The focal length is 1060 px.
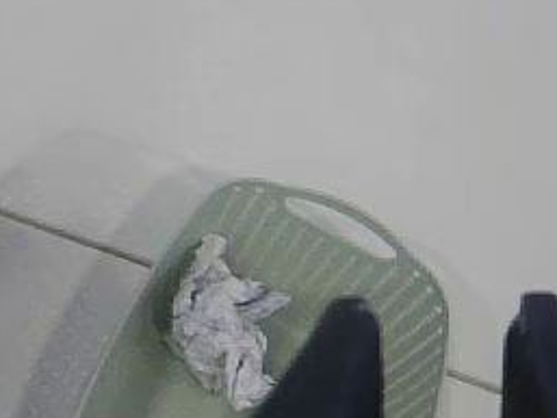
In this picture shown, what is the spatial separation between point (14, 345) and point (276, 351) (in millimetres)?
139

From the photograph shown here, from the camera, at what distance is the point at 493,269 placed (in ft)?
2.33

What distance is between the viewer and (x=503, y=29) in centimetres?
84.3

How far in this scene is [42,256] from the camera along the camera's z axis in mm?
609

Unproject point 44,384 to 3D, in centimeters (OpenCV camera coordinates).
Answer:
(-11.5, 8.6, 57.5)

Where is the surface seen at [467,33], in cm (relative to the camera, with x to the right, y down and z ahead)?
(14.8, -13.8, 82.5)

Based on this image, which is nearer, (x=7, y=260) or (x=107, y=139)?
(x=7, y=260)

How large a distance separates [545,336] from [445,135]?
66.6cm

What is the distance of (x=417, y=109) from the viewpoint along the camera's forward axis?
0.76 m

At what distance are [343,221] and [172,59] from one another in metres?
0.19

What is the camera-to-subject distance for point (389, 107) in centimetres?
75.4

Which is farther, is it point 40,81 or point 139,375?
point 40,81

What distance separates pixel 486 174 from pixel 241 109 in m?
0.18

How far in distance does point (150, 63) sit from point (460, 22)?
0.864ft

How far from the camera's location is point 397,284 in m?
0.59

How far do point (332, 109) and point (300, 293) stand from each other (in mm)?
167

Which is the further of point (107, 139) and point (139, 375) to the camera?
point (107, 139)

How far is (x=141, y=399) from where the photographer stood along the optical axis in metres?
0.58

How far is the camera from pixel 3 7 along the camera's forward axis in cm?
68.6

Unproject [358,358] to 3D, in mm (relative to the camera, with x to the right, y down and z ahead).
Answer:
(8, 14, 101)

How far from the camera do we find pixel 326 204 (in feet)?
1.90
